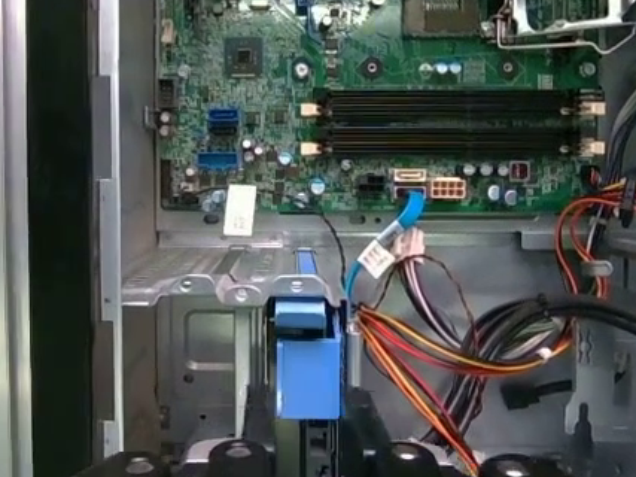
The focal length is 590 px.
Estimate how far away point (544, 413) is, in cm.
34.7
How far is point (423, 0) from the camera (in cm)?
32.8
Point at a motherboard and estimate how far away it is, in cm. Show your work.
Location: (338, 72)
Edge pixels: (158, 17), (587, 17)
Size in the image = 587 - 158 = 429 px
Physical size ≈ 24.0 cm
Distance from the camera = focal length * physical size / size in the image = 590 * 24.0 / 429 = 33.0 cm
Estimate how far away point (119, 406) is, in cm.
18.8
